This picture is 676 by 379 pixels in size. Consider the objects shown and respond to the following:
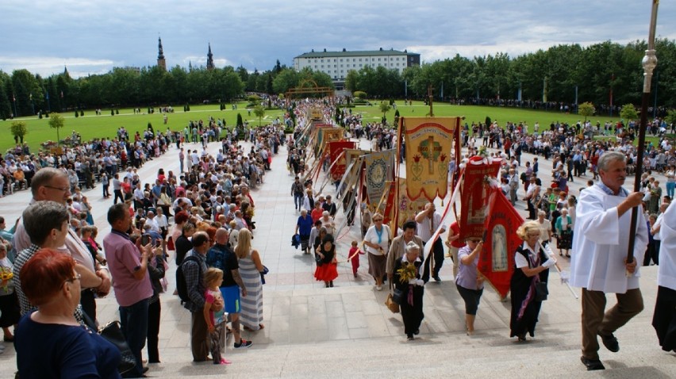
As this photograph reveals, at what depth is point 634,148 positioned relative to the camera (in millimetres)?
27531

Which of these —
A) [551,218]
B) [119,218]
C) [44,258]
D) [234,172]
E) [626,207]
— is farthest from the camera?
[234,172]

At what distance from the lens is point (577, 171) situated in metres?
23.9

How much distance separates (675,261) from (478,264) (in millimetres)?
3002

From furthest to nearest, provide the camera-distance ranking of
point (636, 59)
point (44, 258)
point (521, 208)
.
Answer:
1. point (636, 59)
2. point (521, 208)
3. point (44, 258)

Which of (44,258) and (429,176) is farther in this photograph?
(429,176)

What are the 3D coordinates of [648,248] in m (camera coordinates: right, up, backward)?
(6.47, -1.23, -10.63)

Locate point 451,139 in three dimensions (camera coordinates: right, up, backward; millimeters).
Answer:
(2309, 1006, -10359)

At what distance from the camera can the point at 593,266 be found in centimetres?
397

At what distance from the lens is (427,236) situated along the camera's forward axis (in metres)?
9.41

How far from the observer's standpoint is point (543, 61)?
75.2 meters

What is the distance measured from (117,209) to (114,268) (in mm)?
561

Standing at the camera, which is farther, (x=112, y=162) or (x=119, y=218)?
(x=112, y=162)

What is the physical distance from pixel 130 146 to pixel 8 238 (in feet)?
80.1

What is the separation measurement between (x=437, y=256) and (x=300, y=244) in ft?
16.0

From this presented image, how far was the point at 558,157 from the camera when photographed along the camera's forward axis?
976 inches

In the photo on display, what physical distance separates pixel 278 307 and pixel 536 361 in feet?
15.4

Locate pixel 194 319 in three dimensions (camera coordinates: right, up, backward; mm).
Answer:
(-1544, -1399, -5508)

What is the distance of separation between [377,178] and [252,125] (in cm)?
4557

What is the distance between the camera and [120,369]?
3.22 metres

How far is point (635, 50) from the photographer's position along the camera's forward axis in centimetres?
7156

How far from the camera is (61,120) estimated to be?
38250mm
